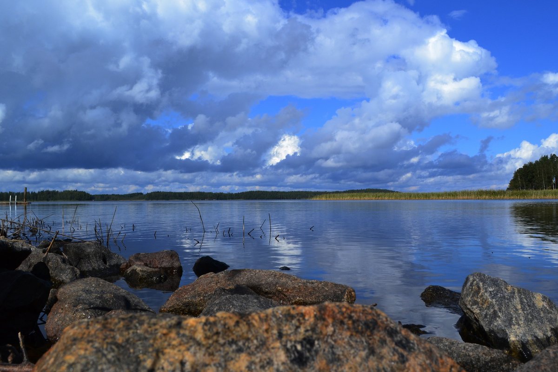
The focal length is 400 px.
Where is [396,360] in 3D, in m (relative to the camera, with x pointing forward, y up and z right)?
(3.68, -1.60, 1.08)

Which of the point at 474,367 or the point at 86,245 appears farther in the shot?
the point at 86,245

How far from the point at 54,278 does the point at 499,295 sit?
1566 cm

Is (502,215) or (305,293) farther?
(502,215)

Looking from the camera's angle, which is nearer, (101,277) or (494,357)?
(494,357)

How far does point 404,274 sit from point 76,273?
45.4 feet

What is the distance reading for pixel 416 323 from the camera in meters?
10.8

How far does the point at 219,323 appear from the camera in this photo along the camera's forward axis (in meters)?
3.63

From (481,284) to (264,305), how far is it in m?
5.13

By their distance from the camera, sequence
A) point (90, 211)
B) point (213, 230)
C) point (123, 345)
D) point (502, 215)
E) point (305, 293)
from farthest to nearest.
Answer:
point (90, 211)
point (502, 215)
point (213, 230)
point (305, 293)
point (123, 345)

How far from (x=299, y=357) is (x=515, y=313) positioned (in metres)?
7.61

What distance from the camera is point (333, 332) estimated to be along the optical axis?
3707 mm

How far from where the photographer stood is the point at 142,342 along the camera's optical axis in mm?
3451

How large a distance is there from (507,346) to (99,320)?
8.58 meters

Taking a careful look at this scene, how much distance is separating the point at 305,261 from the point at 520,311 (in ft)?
43.4

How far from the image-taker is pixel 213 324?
11.9ft

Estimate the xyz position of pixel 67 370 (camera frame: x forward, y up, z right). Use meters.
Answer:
(3.27, -1.50, -1.72)

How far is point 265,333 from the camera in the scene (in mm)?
3615

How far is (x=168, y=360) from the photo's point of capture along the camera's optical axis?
11.0 feet

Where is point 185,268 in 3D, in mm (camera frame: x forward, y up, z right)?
(20250, -4159, -4722)

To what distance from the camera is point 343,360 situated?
140 inches

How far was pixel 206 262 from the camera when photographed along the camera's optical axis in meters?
19.0

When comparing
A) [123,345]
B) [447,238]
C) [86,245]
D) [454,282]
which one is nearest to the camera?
[123,345]
